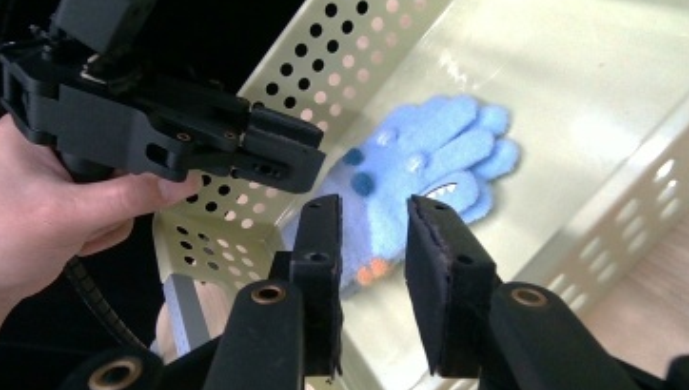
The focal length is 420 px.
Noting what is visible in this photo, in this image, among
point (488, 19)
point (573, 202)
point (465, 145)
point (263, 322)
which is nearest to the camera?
point (263, 322)

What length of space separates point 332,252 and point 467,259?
25 millimetres

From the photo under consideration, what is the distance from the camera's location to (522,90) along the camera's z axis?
0.749ft

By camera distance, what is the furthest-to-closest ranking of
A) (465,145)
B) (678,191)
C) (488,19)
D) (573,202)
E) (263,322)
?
(488,19), (465,145), (573,202), (678,191), (263,322)

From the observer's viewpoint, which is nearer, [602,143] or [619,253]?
[619,253]

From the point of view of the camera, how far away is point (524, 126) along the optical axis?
0.720ft

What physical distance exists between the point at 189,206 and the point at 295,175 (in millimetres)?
114

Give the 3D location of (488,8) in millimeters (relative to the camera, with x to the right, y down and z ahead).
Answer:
(92, -119, 267)

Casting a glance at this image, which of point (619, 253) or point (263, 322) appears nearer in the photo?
point (263, 322)

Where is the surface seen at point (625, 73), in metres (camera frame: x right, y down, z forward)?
(0.131, -0.057, 0.196)

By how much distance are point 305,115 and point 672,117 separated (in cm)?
21.8

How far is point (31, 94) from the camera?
0.524ft

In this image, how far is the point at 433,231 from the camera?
8.7cm

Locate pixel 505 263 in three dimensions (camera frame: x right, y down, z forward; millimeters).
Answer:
(76, 33, 198)

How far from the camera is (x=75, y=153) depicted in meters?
0.17

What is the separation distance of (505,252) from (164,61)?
0.20m

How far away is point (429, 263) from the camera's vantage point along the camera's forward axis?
84 mm

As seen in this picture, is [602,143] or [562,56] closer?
[602,143]

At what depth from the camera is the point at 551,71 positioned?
0.727 ft

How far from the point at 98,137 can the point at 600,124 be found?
224 millimetres

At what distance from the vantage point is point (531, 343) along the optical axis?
0.06m

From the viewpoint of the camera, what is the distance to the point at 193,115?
21.0 cm

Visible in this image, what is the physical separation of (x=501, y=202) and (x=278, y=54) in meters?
0.16
